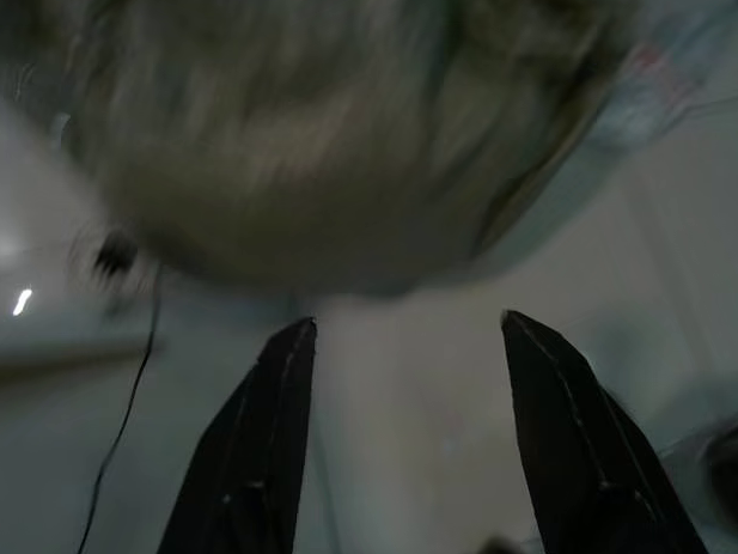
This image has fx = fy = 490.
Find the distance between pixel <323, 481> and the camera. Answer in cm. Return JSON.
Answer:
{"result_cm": 71.5}
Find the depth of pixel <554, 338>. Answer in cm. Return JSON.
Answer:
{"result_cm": 9.7}
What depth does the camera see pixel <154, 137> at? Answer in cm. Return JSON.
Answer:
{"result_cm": 36.8}
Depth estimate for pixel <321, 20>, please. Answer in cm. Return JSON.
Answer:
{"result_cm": 35.0}
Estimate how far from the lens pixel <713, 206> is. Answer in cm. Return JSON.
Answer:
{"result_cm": 78.0}
